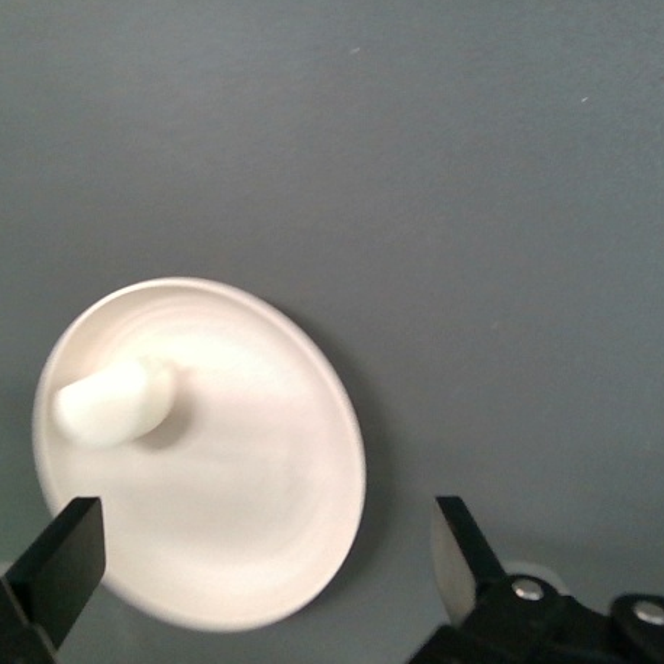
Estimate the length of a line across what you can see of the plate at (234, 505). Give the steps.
True size ≈ 19.5 cm
Edges: (94, 306), (310, 599)
Size in pixels = √((310 - 94)² + (599 - 306)²) = 364 px
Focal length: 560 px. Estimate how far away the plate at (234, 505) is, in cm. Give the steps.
Depth = focal length · true size / size in pixels = 560 · 19.5 / 364 = 30.0 cm
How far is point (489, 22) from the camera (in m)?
0.26
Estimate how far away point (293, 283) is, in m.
0.30
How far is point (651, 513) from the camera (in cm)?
26.5
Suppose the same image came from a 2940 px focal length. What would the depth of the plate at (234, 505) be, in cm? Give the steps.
Depth = focal length · true size / size in pixels = 2940 · 19.5 / 364 = 157.5 cm
